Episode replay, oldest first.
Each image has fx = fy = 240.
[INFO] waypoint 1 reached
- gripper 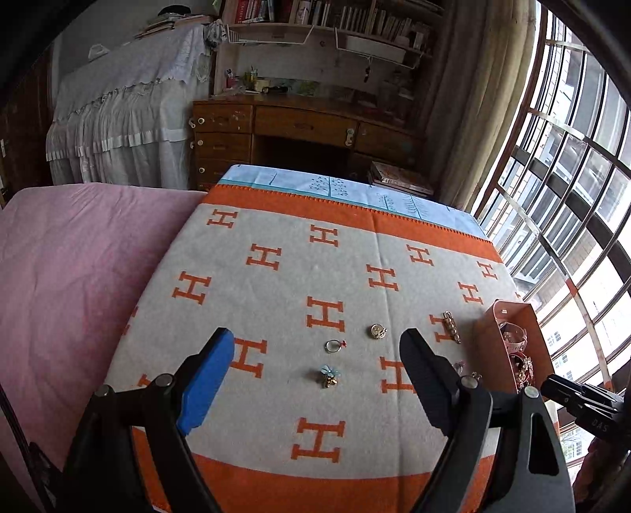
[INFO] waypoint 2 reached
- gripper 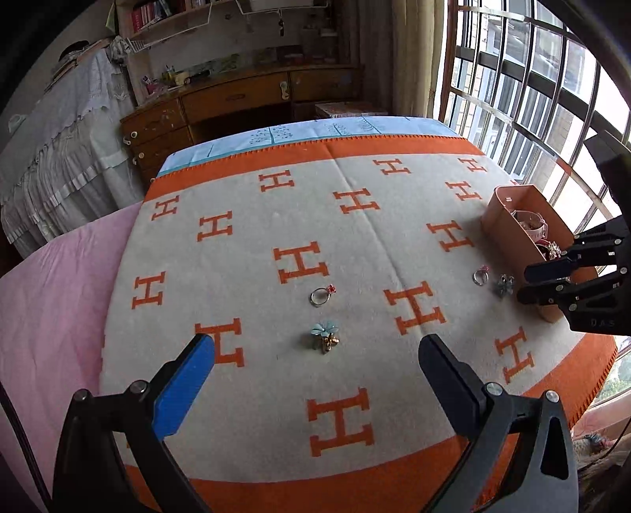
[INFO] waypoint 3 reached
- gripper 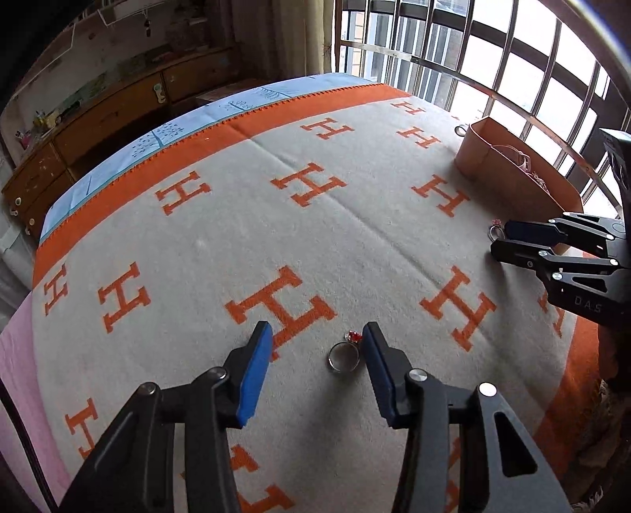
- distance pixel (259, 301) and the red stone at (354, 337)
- 5.8 centimeters.
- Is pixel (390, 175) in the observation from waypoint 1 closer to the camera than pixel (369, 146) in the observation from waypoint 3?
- No.
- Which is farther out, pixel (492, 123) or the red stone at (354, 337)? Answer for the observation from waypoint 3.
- Pixel (492, 123).
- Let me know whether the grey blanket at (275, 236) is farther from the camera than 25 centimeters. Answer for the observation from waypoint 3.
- No.
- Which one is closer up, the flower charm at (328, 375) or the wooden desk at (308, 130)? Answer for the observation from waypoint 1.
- The flower charm.
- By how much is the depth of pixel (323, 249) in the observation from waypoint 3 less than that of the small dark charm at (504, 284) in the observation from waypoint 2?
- 3.7 centimeters.
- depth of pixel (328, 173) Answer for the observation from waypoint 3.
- 19.9 centimeters.
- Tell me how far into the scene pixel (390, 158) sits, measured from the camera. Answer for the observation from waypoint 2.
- 34.7 centimeters.
